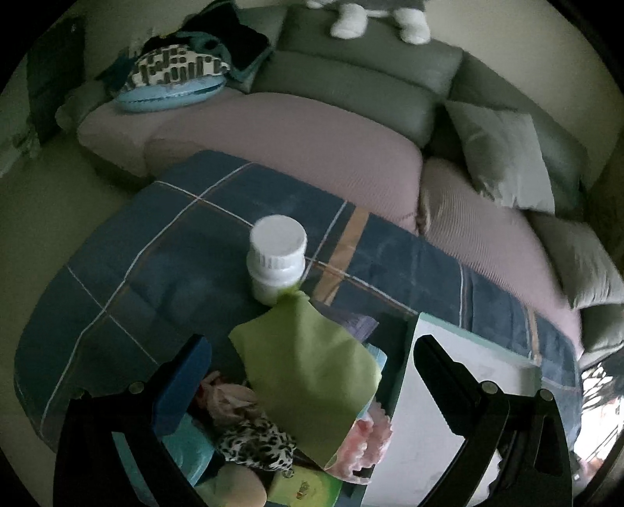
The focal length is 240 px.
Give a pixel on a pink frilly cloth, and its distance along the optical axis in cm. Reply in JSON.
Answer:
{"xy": [366, 440], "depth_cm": 16.4}

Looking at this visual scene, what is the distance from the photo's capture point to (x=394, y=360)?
0.820ft

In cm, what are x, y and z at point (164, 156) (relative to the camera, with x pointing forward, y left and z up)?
(51.4, 40.1, 30.6)

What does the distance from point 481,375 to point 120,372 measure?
45.0 centimetres

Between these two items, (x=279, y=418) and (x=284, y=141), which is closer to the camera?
(x=279, y=418)

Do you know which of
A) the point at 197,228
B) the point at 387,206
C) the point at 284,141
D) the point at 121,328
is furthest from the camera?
the point at 284,141

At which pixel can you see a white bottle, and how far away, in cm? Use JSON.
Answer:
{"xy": [277, 257], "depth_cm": 19.3}

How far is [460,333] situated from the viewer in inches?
10.09

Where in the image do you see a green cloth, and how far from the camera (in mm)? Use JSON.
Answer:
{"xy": [312, 374], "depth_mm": 169}

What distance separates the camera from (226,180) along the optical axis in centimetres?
36.8

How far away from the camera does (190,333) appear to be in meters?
0.23

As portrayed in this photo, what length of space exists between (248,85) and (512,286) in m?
1.17

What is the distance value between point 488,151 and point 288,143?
1.967 ft

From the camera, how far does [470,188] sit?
56.2 centimetres

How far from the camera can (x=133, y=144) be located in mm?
529

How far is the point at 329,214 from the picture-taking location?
366mm

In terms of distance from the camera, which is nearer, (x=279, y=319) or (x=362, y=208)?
(x=279, y=319)

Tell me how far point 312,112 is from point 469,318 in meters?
0.71

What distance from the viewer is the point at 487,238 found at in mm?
439

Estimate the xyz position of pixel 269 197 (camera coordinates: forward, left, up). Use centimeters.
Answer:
(36.5, 6.6, 11.2)
